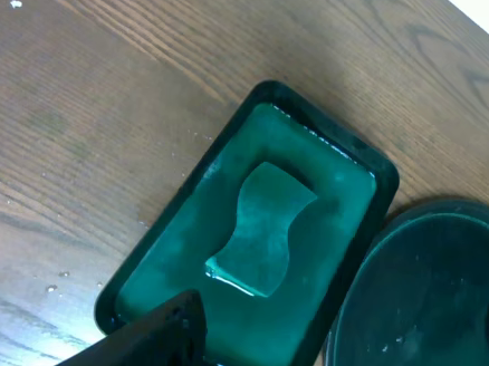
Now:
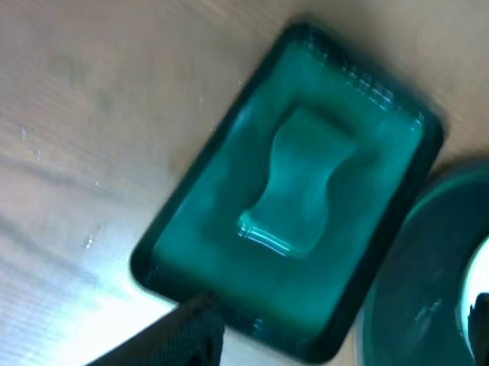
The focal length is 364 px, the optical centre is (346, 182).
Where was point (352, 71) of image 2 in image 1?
[312, 130]
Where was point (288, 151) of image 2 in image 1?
[254, 200]
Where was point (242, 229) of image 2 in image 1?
[208, 274]
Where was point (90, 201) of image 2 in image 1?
[57, 248]
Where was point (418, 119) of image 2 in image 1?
[371, 172]
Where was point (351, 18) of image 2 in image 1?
[311, 84]
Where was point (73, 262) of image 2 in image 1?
[31, 312]
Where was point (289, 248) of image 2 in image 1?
[252, 292]
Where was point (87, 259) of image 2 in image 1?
[47, 307]
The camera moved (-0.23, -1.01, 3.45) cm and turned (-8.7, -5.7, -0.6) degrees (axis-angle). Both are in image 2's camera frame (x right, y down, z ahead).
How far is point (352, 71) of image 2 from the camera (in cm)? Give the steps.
Same point in image 1: (312, 130)
Lens distortion: small
Corrected for the turn = (312, 130) rotated by (8.7, 5.7, 0.6) degrees = (349, 72)
Disparity in x = 349 - 352 = -3 px, too small to triangulate
Depth by eye ≈ 37.0 cm
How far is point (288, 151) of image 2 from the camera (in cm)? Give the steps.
Same point in image 1: (254, 200)
Lens distortion: small
Corrected for the turn = (254, 200) rotated by (8.7, 5.7, 0.6) degrees = (292, 144)
Disparity in y = 144 - 151 = -7 px, too small to triangulate
Depth by eye ≈ 33.8 cm
